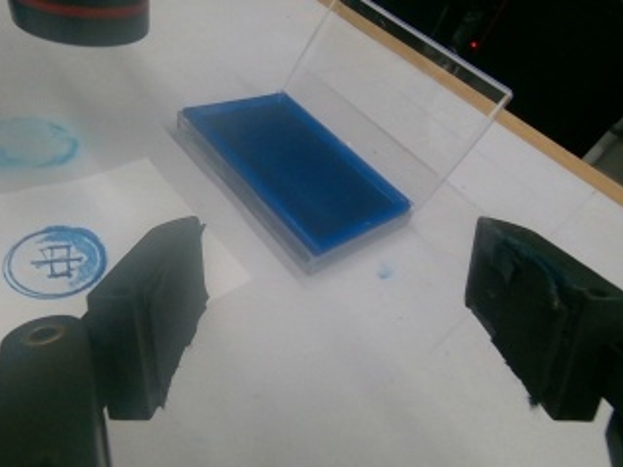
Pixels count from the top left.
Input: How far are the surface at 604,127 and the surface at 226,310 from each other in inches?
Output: Roughly 65.4 inches.
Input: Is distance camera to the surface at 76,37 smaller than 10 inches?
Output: yep
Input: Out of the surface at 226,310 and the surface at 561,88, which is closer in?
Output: Going with the surface at 226,310.
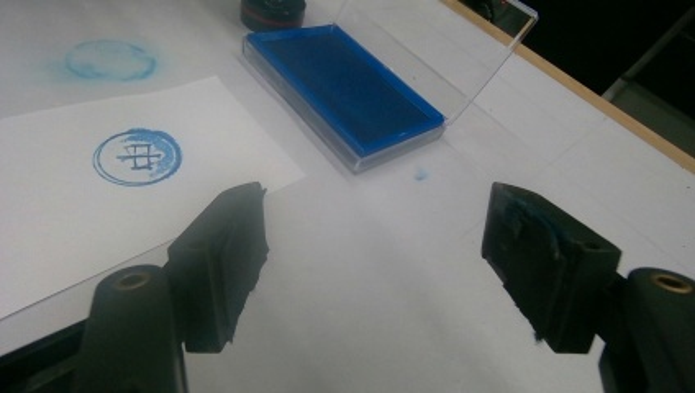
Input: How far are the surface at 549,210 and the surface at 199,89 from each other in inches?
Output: Roughly 8.6 inches.
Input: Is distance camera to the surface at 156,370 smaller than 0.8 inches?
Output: nope
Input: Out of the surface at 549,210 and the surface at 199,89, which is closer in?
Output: Going with the surface at 549,210.
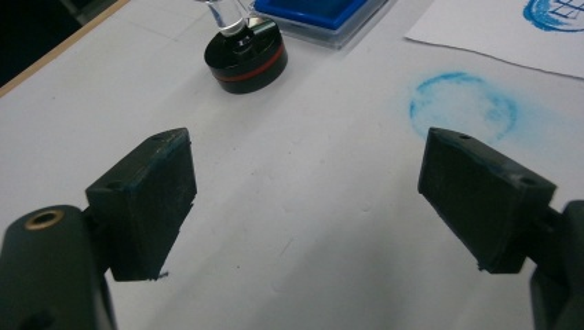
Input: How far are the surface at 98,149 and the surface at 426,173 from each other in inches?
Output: Roughly 8.5 inches.
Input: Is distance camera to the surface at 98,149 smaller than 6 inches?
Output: nope
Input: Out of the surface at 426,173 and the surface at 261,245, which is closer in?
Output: Going with the surface at 426,173.
